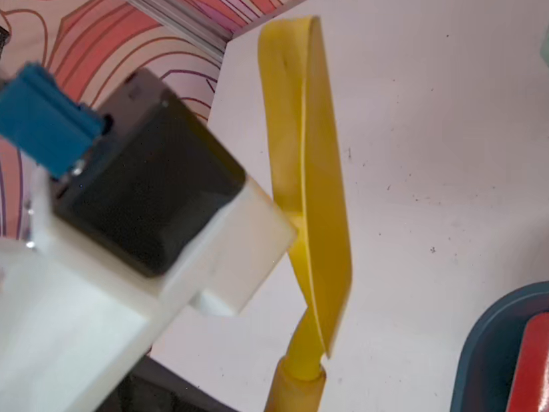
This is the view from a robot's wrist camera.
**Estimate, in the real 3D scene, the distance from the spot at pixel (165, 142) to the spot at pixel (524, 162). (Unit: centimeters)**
Between the spot at pixel (165, 142) and the spot at pixel (524, 162), the distance is 28.4 centimeters.

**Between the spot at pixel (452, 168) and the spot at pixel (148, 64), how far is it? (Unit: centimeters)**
A straight line from the spot at pixel (148, 64) to the spot at pixel (452, 168) would be 52.6 centimeters long.

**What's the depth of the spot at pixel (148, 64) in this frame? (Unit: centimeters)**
Looking through the camera, the spot at pixel (148, 64) is about 71.2 centimeters away.

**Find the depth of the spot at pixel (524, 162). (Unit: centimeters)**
From where the picture was taken, the spot at pixel (524, 162) is about 29.6 centimeters away.

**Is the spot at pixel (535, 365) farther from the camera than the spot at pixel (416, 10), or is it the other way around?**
Of the spot at pixel (535, 365) and the spot at pixel (416, 10), the more distant from the viewpoint is the spot at pixel (416, 10).

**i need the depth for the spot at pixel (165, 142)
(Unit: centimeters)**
From where the picture was taken, the spot at pixel (165, 142) is about 9.0 centimeters away.

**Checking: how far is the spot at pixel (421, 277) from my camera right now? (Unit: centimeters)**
In camera coordinates, the spot at pixel (421, 277) has a depth of 33.1 centimeters.

